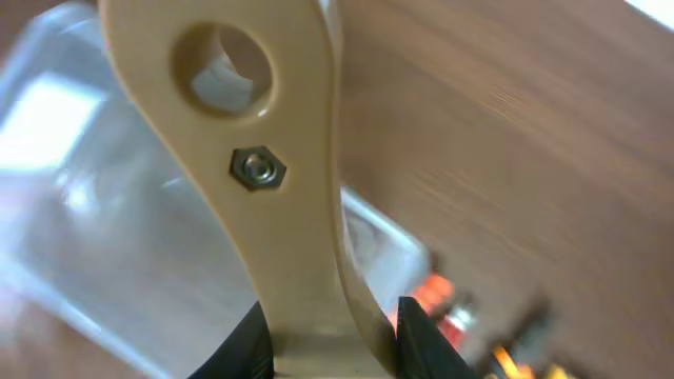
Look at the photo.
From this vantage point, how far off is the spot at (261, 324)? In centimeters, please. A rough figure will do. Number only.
8
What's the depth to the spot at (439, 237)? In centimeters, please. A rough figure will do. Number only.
33
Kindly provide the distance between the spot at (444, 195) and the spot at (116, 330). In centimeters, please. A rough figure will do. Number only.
36
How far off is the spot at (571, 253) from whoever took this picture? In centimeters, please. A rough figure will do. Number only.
32
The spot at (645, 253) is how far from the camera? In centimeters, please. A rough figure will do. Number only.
31
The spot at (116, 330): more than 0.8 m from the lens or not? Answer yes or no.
no
